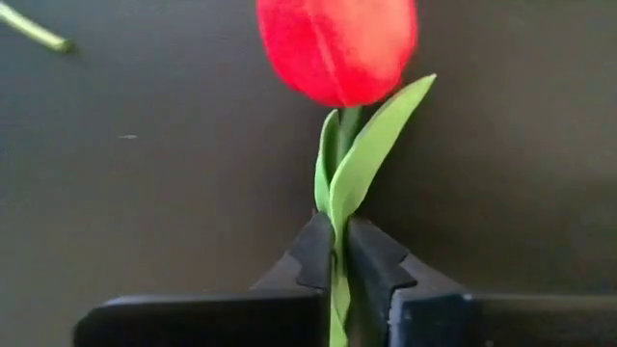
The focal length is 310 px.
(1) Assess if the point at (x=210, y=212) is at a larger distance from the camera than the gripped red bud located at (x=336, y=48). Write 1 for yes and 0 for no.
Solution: 1
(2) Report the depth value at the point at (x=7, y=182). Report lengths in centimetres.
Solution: About 14.5 centimetres
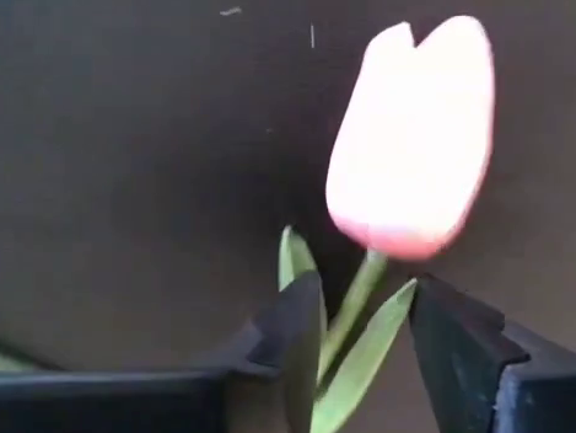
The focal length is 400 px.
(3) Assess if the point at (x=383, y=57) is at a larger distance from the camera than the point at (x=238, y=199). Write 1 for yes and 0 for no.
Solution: 0
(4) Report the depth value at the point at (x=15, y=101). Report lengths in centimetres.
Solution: About 10.2 centimetres
